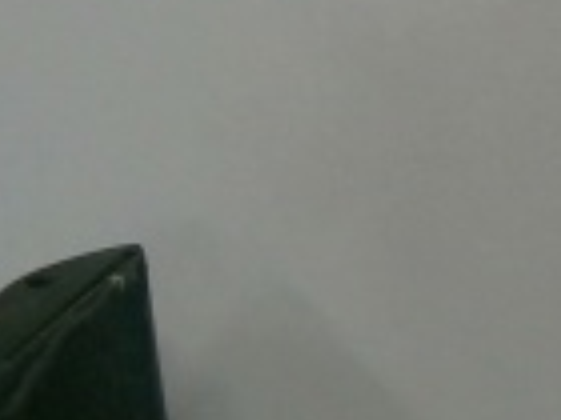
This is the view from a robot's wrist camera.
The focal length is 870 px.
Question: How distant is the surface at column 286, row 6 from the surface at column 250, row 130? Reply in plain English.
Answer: About 0.021 metres, straight-line.

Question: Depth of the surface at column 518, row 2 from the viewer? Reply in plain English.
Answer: The depth is 0.126 metres.

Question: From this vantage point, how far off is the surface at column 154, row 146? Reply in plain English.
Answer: The camera is 0.127 metres from the surface at column 154, row 146.

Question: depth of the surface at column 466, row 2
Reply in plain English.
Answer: 0.128 metres from the camera.

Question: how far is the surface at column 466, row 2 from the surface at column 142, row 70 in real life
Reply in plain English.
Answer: Close to 0.048 metres.

